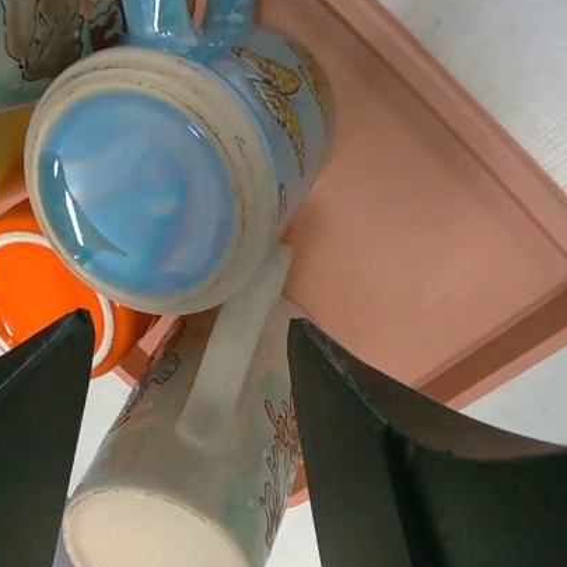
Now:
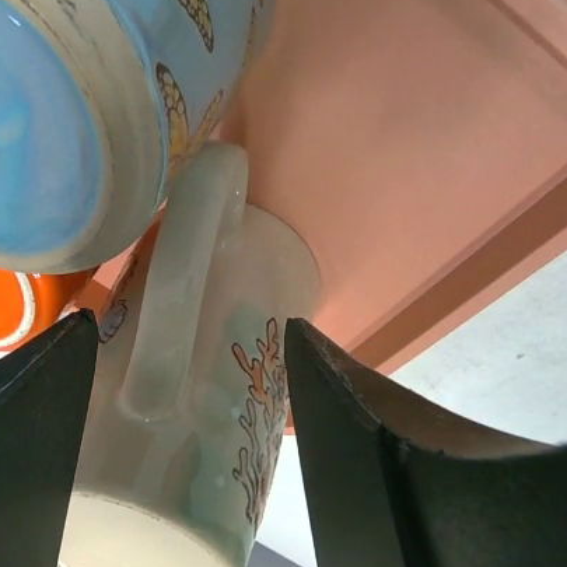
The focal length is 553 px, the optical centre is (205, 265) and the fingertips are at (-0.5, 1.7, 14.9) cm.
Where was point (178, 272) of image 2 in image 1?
[238, 333]
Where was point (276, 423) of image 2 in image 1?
[291, 471]
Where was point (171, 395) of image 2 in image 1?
[219, 428]
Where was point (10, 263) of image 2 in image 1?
[133, 301]
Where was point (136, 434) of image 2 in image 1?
[189, 453]
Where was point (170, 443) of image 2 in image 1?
[215, 465]
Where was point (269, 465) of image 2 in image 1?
[283, 505]
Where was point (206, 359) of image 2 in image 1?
[245, 407]
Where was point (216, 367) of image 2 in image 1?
[252, 415]
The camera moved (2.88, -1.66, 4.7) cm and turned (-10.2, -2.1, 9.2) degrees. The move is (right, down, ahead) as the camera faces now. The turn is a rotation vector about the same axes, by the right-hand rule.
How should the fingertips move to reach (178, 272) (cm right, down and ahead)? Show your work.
Same point in image 1: (238, 333)
Lens distortion: small
Corrected for the turn = (238, 333) rotated by (10.2, 2.1, -9.2) degrees = (261, 227)
Parallax in x = 261 − 178 = 83 px
Pixels from centre = 261 − 205 = 56 px
Depth = (focal length × move right − pixels from centre × move ahead) ÷ parallax = (553 × 2.88 − 56 × 4.7) ÷ 83 = (1592.64 − 263.2) ÷ 83 = 1329.44 ÷ 83 = 16.0 cm
Right of the camera = (x − centre x) × depth ÷ focal length = (178 − 205) × 16.0 ÷ 553 = -0.8 cm
Down from the camera = (y − centre y) × depth ÷ focal length = (272 − 265) × 16.0 ÷ 553 = 0.2 cm
From the fingertips = (right, down, depth) − fingertips = (-0.8, 0.2, 16.0) − (-0.5, 1.7, 14.9) = (-0.3, -1.5, 1.1) cm
Would the fingertips close on that exact spot? no
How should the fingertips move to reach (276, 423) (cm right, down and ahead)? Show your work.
Same point in image 1: (291, 471)
Lens distortion: small
Corrected for the turn = (291, 471) rotated by (10.2, 2.1, -9.2) degrees = (330, 349)
Parallax in y = 349 − 423 = -74 px
Pixels from centre = 349 − 265 = 84 px
Depth = (focal length × move down − pixels from centre × move ahead) ÷ parallax = (553 × (-1.66) − 84 × 4.7) ÷ (-74) = (-917.98 − 394.8) ÷ (-74) = -1312.78 ÷ (-74) = 17.7 cm
Right of the camera = (x − centre x) × depth ÷ focal length = (276 − 205) × 17.7 ÷ 553 = 2.3 cm
Down from the camera = (y − centre y) × depth ÷ focal length = (423 − 265) × 17.7 ÷ 553 = 5.1 cm
From the fingertips = (right, down, depth) − fingertips = (2.3, 5.1, 17.7) − (-0.5, 1.7, 14.9) = (2.8, 3.4, 2.8) cm
Would the fingertips close on that exact spot? no
